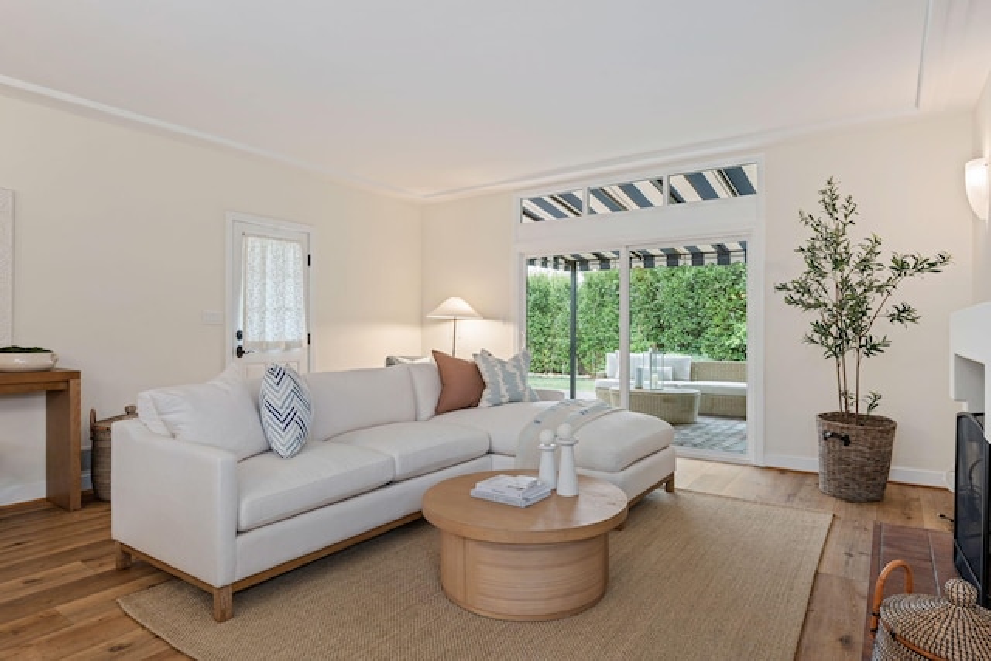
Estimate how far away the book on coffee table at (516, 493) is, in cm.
250.2
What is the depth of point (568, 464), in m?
2.557
